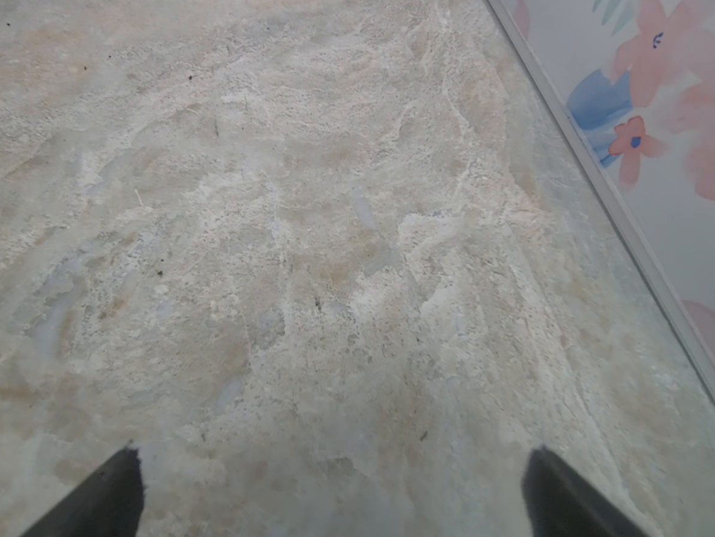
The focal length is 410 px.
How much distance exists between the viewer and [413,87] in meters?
0.284

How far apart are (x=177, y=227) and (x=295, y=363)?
91 mm

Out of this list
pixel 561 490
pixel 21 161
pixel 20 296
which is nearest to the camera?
pixel 561 490

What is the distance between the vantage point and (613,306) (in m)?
0.237

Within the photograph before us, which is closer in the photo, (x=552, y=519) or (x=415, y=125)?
(x=552, y=519)

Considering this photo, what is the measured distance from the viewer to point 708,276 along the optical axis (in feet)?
0.937

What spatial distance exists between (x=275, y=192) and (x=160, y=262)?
6.9cm

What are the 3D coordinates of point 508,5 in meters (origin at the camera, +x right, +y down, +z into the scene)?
(0.163, -0.269, 0.433)

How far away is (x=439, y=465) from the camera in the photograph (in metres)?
0.186

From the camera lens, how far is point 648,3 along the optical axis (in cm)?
29.6

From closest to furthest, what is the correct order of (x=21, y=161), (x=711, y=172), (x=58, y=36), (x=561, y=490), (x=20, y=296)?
(x=561, y=490), (x=20, y=296), (x=21, y=161), (x=58, y=36), (x=711, y=172)

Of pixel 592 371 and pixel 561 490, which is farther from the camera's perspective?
pixel 592 371

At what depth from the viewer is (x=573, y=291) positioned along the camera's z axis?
0.237 metres

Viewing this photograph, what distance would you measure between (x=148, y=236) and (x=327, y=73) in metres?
0.158

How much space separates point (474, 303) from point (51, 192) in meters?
0.228

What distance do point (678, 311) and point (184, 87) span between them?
0.366 metres

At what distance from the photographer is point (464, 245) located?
236 mm

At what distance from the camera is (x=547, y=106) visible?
1.004ft

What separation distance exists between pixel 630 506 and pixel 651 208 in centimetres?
21.3

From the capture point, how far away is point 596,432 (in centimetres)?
20.6

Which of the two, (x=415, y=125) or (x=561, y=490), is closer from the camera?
(x=561, y=490)

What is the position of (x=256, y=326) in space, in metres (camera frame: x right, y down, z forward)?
(-0.049, 0.025, 0.194)

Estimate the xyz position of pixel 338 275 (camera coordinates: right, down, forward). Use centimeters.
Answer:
(-1.1, 0.3, 21.4)
